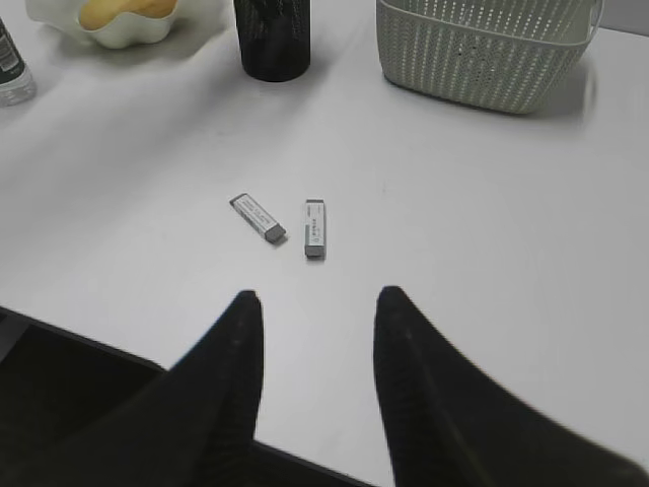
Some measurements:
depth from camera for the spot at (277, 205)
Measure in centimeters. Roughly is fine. ~41 cm
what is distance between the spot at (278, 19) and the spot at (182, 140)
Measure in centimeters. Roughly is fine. ~14 cm
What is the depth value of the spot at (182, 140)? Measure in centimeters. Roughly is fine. ~46 cm
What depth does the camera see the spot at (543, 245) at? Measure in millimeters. ~393 mm
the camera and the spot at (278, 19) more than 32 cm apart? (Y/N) Y
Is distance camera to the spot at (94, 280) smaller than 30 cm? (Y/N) N
